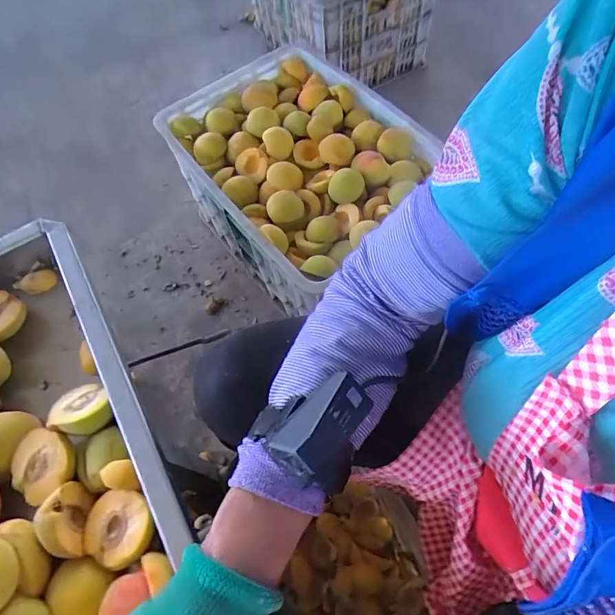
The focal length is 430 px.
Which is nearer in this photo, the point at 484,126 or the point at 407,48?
the point at 484,126

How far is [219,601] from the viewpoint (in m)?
0.220

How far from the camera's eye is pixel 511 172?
22.6cm

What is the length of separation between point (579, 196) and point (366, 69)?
3.927 feet

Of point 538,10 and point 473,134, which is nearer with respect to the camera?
point 473,134

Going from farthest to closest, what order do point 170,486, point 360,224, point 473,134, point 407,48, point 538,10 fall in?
point 538,10 → point 407,48 → point 360,224 → point 170,486 → point 473,134

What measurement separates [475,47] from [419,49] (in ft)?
0.654

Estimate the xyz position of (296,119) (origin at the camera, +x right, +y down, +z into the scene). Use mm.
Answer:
(-22, -371, 857)

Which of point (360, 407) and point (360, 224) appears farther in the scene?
point (360, 224)

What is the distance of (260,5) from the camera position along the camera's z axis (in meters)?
1.361

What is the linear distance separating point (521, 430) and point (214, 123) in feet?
2.660

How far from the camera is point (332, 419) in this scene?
0.816 ft

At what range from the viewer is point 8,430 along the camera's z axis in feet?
1.367

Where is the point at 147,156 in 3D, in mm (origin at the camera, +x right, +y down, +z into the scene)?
(-385, -364, 1047)

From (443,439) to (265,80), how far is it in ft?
2.759

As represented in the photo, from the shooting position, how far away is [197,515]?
0.753m

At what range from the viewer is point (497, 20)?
1.350 metres

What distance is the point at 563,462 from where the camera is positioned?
0.730 ft

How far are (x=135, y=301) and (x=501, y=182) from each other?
0.911m

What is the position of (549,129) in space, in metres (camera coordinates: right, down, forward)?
(0.117, -0.086, 0.210)

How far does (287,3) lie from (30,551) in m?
1.379

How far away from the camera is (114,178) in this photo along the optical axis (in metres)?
1.133

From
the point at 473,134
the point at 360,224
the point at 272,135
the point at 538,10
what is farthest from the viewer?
the point at 538,10
